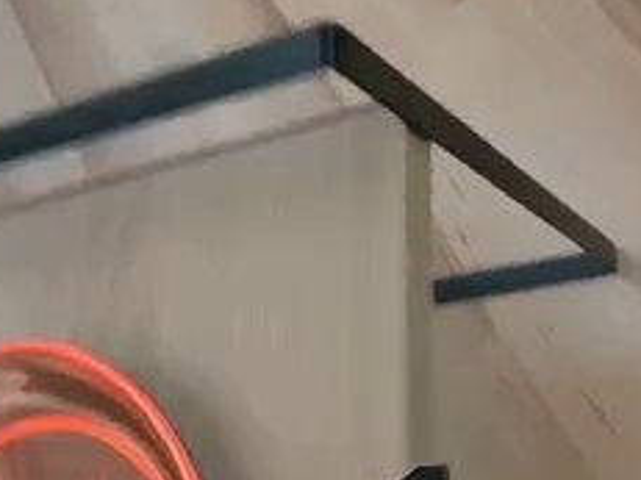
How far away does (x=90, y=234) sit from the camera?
0.27 m

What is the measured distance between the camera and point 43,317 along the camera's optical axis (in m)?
0.28

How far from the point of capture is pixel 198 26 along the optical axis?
51.2 cm

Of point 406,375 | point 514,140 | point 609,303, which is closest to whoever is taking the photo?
point 406,375

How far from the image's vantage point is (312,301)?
0.717ft

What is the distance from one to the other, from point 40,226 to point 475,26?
208 mm

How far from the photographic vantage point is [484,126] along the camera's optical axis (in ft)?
1.26

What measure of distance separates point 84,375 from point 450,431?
6.39 inches

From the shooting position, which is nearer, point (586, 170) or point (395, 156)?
point (395, 156)

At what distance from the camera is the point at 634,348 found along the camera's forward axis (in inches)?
12.35

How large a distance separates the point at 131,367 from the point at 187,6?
0.32 m

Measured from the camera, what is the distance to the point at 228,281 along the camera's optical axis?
237 millimetres

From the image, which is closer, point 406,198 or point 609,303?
point 406,198

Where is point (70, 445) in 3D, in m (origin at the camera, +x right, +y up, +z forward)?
(-0.062, -0.053, 0.246)

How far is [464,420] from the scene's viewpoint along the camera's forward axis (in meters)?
0.35

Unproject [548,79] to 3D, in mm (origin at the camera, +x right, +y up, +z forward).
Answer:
(95, 67, 372)

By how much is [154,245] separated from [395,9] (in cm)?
22.2

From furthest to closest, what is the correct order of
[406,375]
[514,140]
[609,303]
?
1. [514,140]
2. [609,303]
3. [406,375]

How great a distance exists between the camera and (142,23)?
54.1cm

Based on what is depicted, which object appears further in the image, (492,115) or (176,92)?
(492,115)

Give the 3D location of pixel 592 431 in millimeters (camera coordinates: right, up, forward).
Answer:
(99, -70, 314)

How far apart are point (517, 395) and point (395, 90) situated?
16.8 cm

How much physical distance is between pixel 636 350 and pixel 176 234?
0.17 metres
